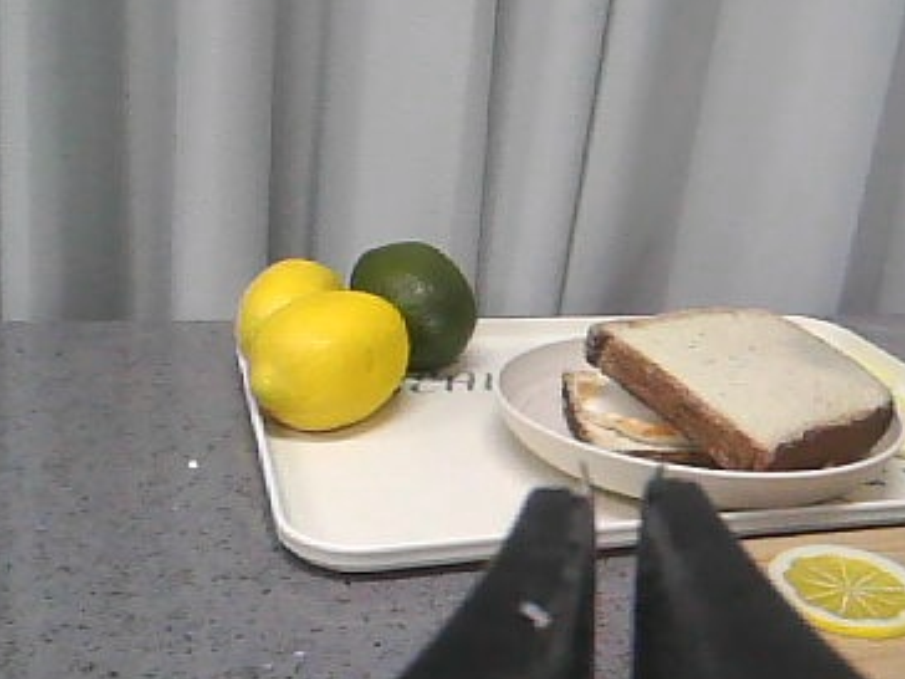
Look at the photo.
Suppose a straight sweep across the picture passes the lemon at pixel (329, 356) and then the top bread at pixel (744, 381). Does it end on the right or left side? right
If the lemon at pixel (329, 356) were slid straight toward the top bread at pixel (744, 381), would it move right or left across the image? right
